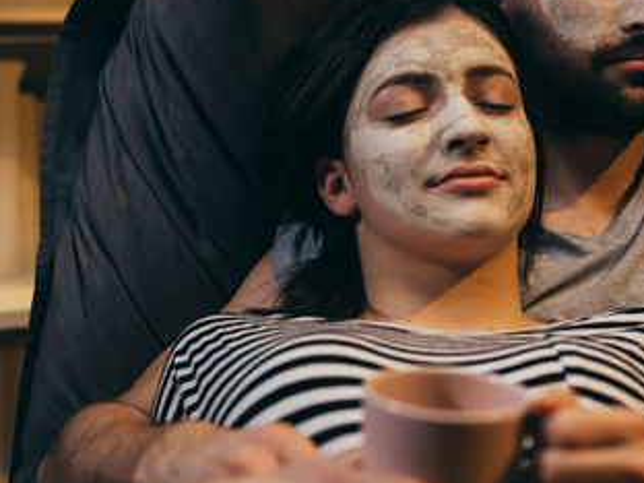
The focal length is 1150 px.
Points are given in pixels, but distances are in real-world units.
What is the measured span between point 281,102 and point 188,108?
0.13 m

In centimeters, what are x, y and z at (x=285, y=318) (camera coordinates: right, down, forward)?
(-3, 7, 104)

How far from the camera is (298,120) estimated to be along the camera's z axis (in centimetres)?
112

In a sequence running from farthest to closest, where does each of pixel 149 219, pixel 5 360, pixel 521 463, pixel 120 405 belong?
pixel 5 360 > pixel 149 219 > pixel 120 405 > pixel 521 463

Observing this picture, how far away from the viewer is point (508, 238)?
103 cm

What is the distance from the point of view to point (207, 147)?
123 cm

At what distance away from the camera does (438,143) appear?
1.00 m

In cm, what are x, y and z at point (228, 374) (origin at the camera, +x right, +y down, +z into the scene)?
(-7, 10, 91)

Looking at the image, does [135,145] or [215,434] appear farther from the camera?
[135,145]

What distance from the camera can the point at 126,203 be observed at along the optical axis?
124cm

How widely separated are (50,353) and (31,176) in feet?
2.36

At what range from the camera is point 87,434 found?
3.23 ft

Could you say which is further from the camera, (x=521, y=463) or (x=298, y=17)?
(x=298, y=17)

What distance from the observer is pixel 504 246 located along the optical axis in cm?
104

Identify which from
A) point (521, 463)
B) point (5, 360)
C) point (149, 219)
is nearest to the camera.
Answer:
point (521, 463)

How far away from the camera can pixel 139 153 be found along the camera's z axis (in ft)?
4.09

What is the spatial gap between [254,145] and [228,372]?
36 cm

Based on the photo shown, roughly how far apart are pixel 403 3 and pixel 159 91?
29 cm

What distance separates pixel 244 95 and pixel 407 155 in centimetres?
26

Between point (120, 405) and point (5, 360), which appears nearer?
point (120, 405)

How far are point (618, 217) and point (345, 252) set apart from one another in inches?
13.2

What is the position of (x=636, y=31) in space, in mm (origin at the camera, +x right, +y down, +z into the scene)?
(346, -230, 1248)

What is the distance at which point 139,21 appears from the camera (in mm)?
1253
